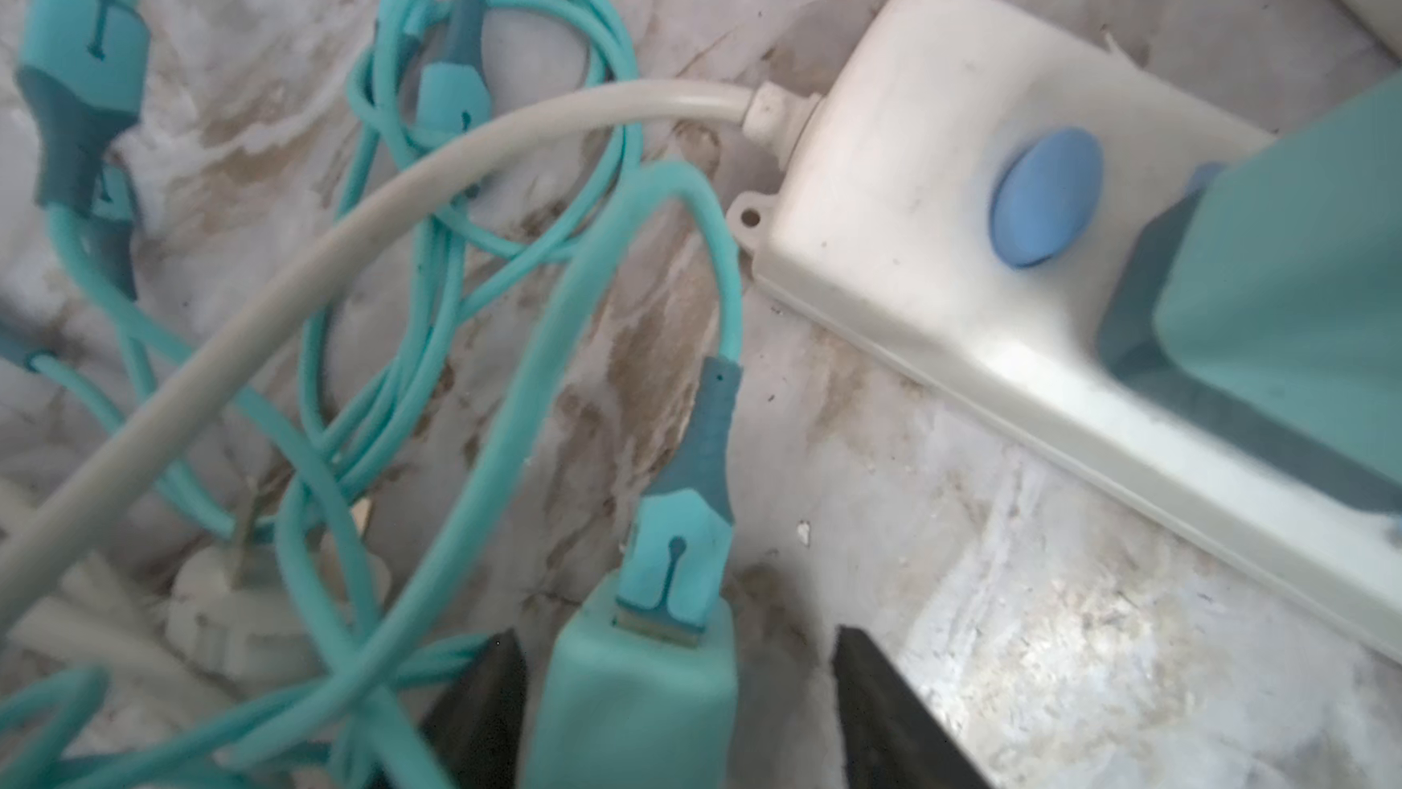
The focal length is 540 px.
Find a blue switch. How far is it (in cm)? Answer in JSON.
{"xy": [1049, 187], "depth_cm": 8.1}
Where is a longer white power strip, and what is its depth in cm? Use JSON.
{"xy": [867, 244], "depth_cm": 8.6}
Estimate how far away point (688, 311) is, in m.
0.11
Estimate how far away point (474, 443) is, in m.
0.11
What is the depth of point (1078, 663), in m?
0.10
